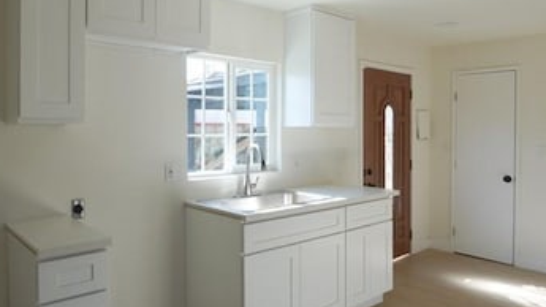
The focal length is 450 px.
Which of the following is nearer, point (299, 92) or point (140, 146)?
point (140, 146)

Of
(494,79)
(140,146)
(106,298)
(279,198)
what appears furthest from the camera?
(494,79)

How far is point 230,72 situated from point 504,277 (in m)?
3.28

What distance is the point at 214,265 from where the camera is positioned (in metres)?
2.90

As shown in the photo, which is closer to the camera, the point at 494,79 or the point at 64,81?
the point at 64,81

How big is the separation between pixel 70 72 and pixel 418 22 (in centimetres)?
314

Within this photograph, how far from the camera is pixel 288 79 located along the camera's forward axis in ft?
12.3

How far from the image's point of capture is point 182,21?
8.91ft

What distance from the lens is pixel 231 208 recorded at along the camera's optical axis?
3.10 meters

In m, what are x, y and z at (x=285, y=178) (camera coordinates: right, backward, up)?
(0.10, -3.84, -0.20)

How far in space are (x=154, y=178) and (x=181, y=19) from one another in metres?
1.03

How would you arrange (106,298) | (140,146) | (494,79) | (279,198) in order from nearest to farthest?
(106,298) < (140,146) < (279,198) < (494,79)

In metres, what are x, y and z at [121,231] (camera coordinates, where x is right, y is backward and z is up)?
(-0.95, -2.84, -0.48)

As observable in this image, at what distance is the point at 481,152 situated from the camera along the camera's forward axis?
504 cm

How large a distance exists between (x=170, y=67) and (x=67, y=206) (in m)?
1.09

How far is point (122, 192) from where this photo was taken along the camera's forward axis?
9.27 feet

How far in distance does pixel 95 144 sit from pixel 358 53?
2737 mm

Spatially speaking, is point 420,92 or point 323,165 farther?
point 420,92

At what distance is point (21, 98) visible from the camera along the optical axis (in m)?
2.14

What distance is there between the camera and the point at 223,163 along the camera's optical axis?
3.46 metres

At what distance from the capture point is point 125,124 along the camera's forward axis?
9.26ft

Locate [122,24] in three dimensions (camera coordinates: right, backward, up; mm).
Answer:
(-837, -2458, 719)

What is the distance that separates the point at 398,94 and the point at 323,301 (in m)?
2.58
